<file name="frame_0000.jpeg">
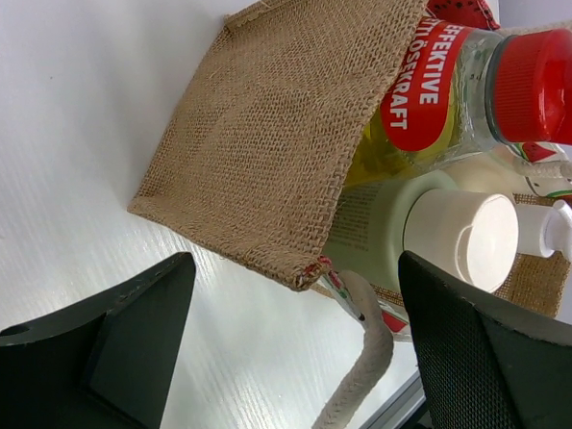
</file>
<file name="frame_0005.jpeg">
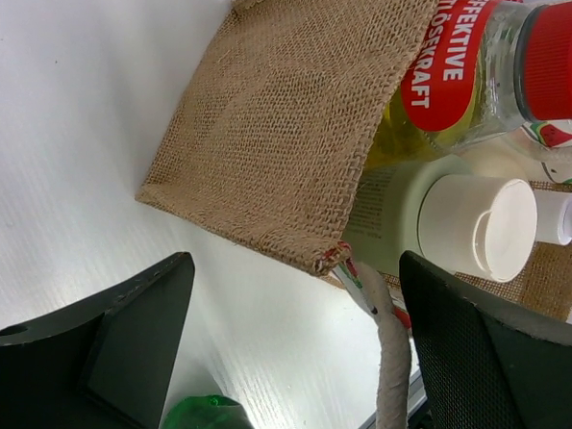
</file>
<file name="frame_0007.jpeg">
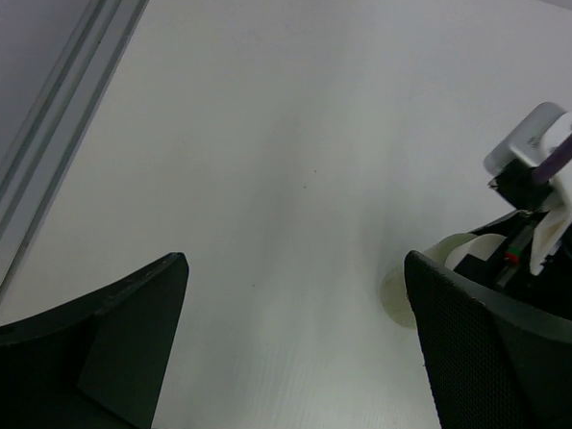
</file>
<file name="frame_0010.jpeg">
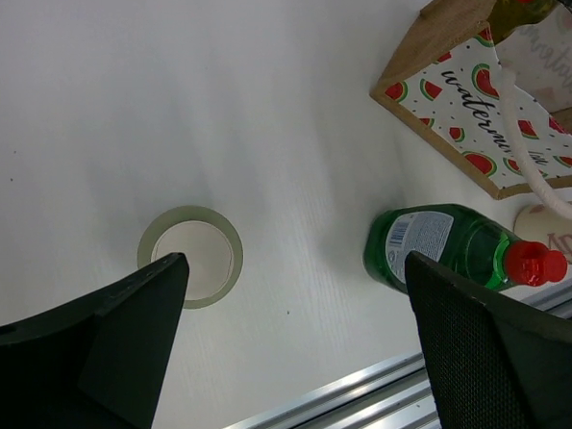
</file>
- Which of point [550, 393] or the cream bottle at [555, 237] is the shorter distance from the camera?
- Point [550, 393].
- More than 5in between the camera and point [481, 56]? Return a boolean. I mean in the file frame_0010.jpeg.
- True
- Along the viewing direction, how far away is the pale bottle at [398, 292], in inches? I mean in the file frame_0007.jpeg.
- 14.0in.
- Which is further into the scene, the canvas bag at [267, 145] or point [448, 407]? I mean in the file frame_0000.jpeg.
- The canvas bag at [267, 145].
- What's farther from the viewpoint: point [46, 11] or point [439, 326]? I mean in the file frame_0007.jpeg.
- Point [46, 11].
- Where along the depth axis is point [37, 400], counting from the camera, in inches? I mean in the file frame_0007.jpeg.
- 2.6in.
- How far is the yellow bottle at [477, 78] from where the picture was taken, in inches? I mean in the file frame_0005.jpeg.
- 4.1in.
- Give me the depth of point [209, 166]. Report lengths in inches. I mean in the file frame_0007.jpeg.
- 17.1in.
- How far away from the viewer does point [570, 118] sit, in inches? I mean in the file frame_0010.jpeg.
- 16.6in.
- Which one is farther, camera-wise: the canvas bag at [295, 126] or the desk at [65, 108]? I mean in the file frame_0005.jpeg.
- The desk.
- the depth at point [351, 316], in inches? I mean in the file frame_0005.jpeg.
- 13.3in.
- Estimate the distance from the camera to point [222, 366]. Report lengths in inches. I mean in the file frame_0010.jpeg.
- 14.5in.
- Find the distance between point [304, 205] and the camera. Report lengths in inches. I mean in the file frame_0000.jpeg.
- 4.4in.
